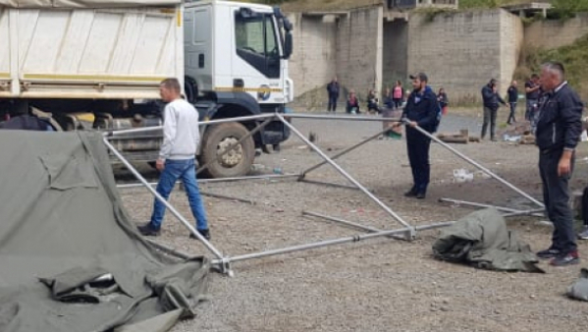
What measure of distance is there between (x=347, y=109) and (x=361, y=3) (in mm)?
17404

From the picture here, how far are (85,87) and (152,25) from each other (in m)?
1.55

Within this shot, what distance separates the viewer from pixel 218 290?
6818 millimetres

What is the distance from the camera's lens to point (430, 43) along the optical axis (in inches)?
1691

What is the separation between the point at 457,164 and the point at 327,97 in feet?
93.8

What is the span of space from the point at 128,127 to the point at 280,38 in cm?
346

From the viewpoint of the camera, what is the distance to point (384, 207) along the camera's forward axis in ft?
29.3

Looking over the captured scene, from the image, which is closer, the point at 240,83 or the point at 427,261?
the point at 427,261

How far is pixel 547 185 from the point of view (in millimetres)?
8076

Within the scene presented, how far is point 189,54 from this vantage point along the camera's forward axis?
14.9 m

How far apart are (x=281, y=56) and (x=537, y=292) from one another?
9224mm

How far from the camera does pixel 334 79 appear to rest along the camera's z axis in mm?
43679

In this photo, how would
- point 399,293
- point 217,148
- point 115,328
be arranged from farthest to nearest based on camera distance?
1. point 217,148
2. point 399,293
3. point 115,328

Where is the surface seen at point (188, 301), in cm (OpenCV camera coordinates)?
(-78, 100, 611)

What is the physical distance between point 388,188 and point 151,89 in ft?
13.7

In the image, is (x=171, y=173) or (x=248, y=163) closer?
(x=171, y=173)

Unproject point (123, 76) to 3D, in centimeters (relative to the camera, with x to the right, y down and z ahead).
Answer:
(-272, -143, 1329)

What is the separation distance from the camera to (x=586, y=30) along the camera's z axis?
39.0 metres

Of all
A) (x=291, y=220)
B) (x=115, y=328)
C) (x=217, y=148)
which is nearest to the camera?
(x=115, y=328)

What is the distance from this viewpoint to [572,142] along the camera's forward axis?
7.73 m

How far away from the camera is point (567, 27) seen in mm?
39807

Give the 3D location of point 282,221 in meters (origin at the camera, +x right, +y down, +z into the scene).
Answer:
(-0.14, 0.68, 10.13)

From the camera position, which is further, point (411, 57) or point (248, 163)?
point (411, 57)
